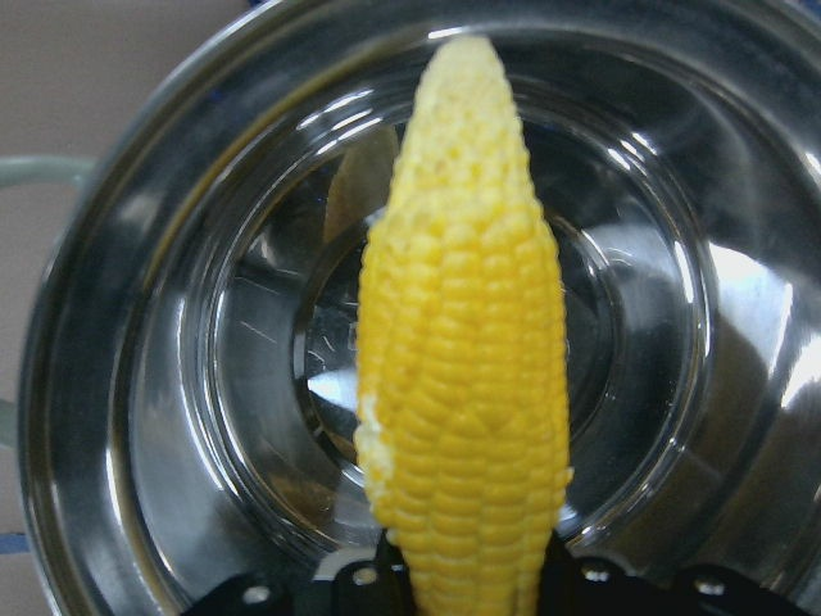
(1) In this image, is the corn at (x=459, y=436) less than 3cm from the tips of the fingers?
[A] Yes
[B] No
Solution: B
